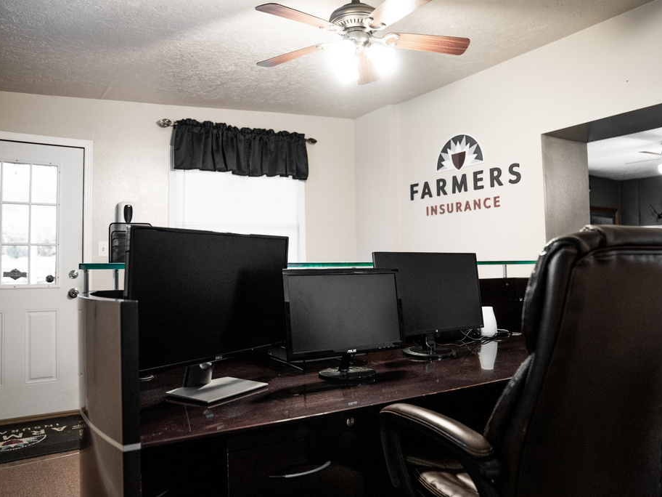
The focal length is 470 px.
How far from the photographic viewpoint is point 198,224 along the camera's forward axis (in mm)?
4476

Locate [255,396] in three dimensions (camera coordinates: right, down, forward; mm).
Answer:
(-213, 416, 1334)

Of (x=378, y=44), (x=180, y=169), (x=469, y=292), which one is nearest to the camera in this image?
(x=469, y=292)

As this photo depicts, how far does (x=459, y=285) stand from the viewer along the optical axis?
2.10m

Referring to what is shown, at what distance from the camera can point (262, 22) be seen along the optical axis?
2965mm

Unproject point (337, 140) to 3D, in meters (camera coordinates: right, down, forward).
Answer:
(0.08, -1.15, 5.05)

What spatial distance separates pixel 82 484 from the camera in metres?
1.39

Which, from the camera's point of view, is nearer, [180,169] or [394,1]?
[394,1]

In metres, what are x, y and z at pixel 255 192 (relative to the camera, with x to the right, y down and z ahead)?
(-0.74, -0.56, 4.71)

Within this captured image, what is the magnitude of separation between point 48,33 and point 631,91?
368cm

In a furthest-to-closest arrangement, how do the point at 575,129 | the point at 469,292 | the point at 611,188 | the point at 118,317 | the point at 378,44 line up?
the point at 611,188 → the point at 575,129 → the point at 378,44 → the point at 469,292 → the point at 118,317

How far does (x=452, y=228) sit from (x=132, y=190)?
2.85 metres

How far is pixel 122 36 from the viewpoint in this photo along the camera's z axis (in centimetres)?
309

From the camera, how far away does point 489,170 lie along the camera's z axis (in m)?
3.81

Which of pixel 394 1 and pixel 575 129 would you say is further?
pixel 575 129

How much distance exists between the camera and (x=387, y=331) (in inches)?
66.0

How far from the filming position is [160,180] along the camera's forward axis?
14.3 feet

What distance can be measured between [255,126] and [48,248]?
2.11 metres

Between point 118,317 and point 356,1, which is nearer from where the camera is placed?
point 118,317

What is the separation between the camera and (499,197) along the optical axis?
374 cm

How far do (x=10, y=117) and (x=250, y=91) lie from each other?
75.1 inches

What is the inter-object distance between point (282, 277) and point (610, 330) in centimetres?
99

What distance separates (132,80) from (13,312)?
6.71ft
